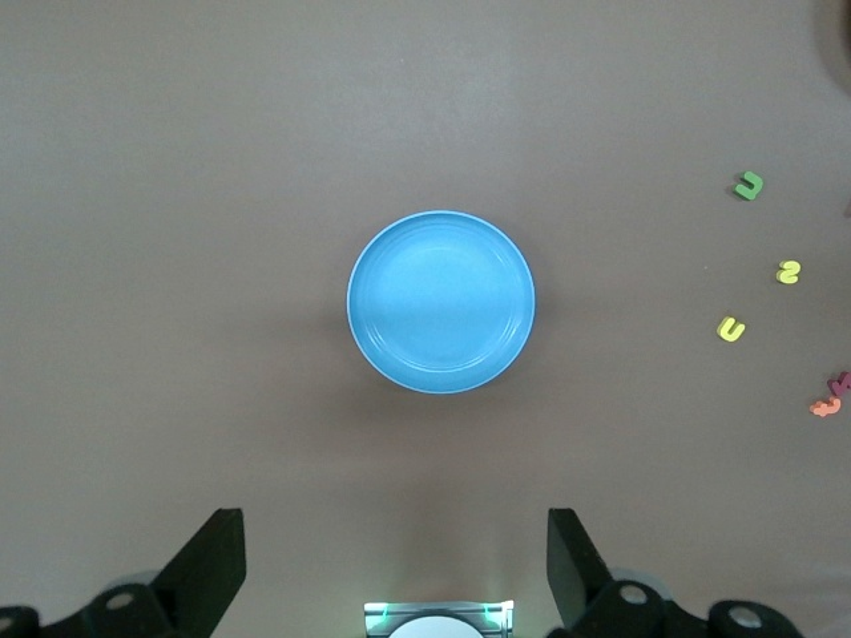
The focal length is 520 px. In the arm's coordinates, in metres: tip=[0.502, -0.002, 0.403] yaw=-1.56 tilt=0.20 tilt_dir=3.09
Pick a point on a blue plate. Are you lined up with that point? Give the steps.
Blue plate: at (442, 301)
Where the gripper would land: (424, 275)
Gap right in the picture: about 0.019 m
Gap up in the picture: about -0.028 m
Picture right, in the arm's axes = (cos(yaw), sin(yaw)) = (cos(-1.56), sin(-1.56)) = (0.011, -1.000)
Picture up, in the arm's axes = (-sin(yaw), cos(yaw)) = (1.000, 0.011)
Move = gap right * picture right + gap up * picture up = 0.019 * (0.011, -1.000) + (-0.028) * (1.000, 0.011) = (-0.028, -0.019) m
Target = tip + move = (0.502, -0.002) + (-0.028, -0.019) = (0.474, -0.021) m
Distance to move = sqrt((-0.028)^2 + (-0.019)^2) = 0.034 m
Lined up (within 0.02 m)? 0.034 >= 0.02, so no
